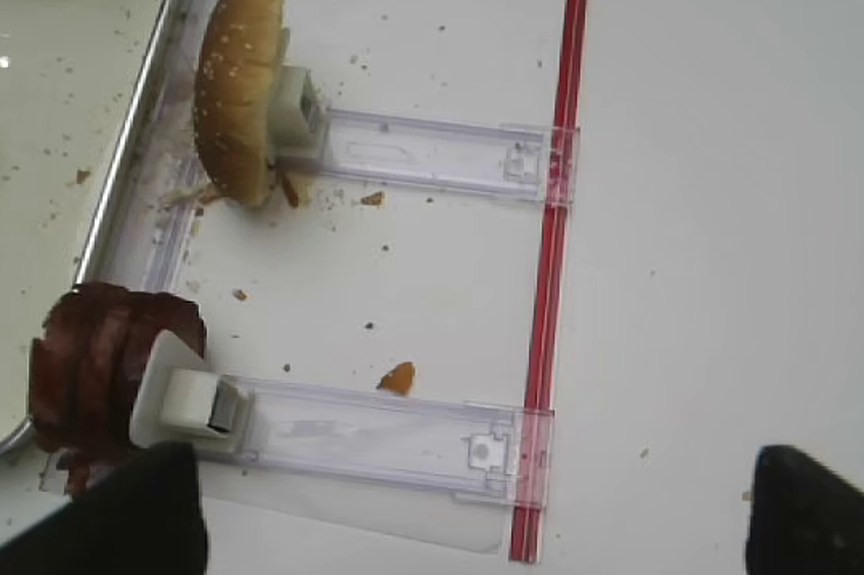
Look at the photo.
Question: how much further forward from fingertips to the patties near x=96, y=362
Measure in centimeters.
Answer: The patties near x=96, y=362: 13.2 cm.

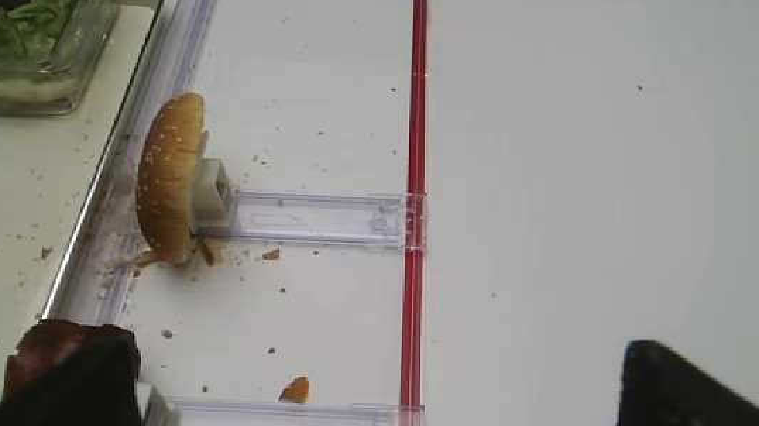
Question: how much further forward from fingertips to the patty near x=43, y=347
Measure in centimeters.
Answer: The patty near x=43, y=347: 15.3 cm.

